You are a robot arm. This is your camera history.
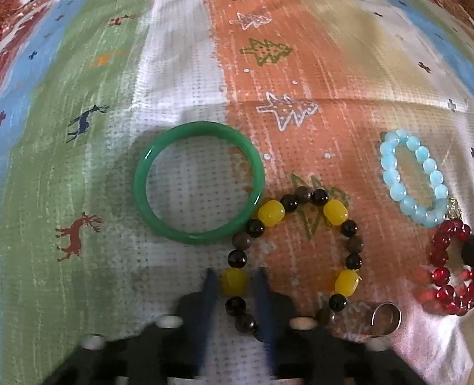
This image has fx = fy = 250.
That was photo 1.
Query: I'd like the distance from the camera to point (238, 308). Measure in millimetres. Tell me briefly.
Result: Roughly 107 millimeters.
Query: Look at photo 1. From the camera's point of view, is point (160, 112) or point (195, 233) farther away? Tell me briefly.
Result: Point (160, 112).
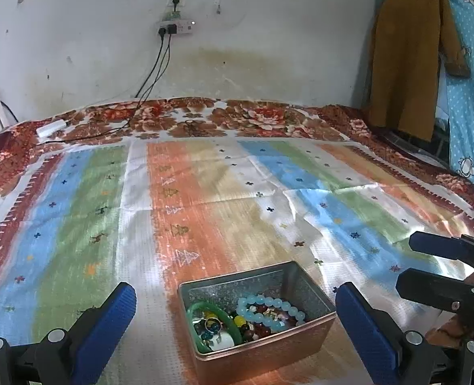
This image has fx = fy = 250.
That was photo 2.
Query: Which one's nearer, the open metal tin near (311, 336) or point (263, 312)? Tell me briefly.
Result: The open metal tin near (311, 336) is nearer.
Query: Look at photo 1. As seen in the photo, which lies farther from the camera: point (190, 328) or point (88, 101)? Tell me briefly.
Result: Point (88, 101) is the more distant one.
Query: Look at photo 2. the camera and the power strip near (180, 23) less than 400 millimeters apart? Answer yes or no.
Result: no
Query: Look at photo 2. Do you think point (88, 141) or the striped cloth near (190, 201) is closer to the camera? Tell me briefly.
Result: The striped cloth near (190, 201) is nearer the lens.
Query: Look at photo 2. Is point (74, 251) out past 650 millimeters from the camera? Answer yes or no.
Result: no
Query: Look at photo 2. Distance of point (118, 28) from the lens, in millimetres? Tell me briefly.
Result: 859 millimeters from the camera.
